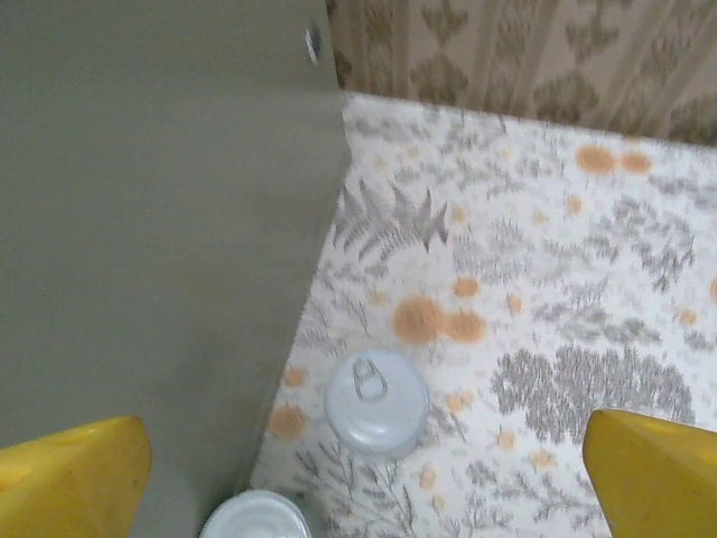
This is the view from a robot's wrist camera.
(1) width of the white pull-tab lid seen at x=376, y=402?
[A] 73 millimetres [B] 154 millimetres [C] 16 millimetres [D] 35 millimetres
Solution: [A] 73 millimetres
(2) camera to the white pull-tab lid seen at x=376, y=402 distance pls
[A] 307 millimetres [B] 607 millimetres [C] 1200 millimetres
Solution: [A] 307 millimetres
